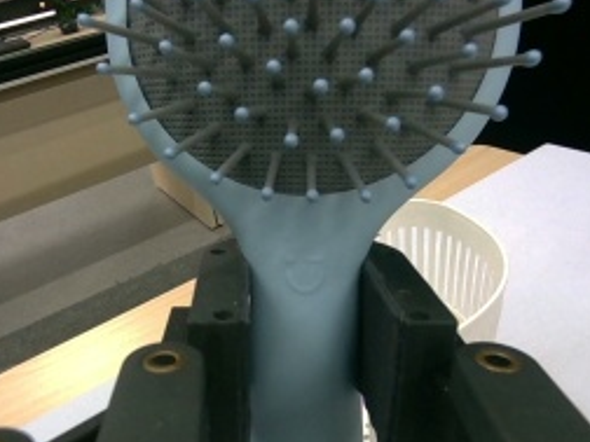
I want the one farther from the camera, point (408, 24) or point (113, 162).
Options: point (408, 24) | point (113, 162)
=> point (113, 162)
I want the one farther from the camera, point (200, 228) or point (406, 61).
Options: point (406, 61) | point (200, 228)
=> point (200, 228)
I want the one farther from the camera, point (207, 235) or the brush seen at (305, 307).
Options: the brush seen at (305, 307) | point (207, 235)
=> point (207, 235)
